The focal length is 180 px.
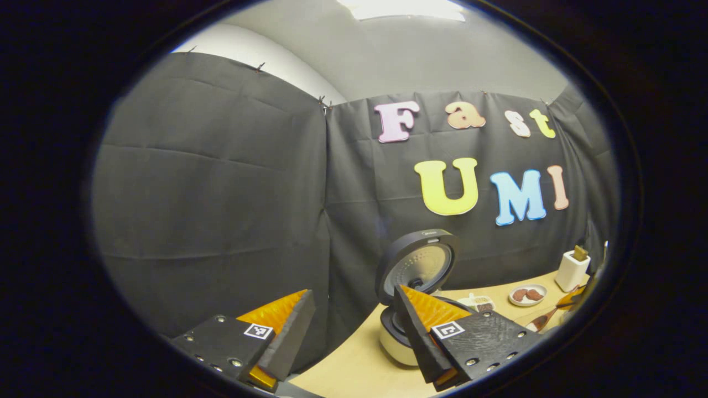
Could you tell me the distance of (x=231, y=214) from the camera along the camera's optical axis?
56.4 cm

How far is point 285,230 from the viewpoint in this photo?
0.787m

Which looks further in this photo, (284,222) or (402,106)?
(402,106)

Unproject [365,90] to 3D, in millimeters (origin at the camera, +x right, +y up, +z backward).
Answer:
(208, 2338, -2696)

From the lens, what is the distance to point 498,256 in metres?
0.656

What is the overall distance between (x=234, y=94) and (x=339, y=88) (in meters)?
2.779

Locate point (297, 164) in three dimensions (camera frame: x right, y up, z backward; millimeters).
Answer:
(-313, 228, -928)

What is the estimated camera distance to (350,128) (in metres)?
1.122

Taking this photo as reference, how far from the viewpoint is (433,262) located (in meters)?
0.421

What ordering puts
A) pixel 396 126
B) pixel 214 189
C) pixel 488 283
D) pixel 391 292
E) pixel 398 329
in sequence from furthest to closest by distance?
pixel 396 126 > pixel 488 283 > pixel 214 189 > pixel 391 292 > pixel 398 329

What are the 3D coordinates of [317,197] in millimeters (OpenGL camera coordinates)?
(-216, 24, -1030)

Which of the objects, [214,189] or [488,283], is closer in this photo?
[214,189]

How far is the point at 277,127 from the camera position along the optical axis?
825 mm

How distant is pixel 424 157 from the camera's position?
2.948 feet

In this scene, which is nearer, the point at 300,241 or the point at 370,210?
the point at 300,241

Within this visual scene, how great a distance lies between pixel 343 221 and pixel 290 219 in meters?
0.311

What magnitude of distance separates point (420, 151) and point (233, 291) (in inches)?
46.80

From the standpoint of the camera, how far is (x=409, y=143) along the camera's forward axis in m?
0.945

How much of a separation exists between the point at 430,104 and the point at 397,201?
2.605ft

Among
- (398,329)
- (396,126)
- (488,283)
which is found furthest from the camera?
(396,126)

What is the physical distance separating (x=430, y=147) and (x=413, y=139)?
118 millimetres

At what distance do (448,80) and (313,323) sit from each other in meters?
3.693

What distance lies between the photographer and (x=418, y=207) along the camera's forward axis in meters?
0.862
